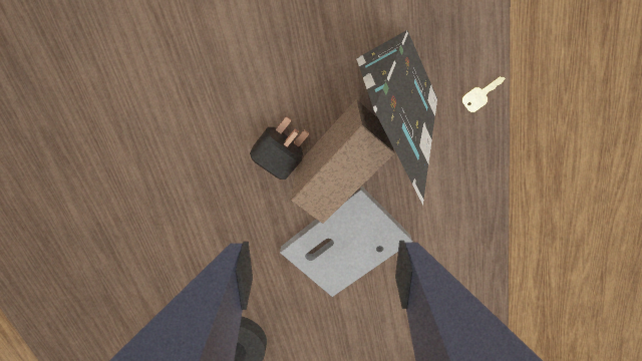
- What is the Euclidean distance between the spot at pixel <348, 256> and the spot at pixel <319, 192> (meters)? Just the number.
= 0.14
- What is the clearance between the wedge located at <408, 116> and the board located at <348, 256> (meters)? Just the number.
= 0.07
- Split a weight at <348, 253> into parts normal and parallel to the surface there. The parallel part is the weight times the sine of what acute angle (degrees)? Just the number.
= 0
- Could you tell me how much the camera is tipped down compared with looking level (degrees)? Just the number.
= 63
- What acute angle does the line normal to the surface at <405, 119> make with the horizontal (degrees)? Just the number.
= 18
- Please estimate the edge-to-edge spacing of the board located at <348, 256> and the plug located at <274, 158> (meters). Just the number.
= 0.07
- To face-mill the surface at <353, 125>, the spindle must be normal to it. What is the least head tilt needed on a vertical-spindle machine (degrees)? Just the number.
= 89
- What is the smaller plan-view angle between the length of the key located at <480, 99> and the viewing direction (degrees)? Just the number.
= 47
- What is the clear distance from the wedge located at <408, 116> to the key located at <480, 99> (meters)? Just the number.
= 0.02
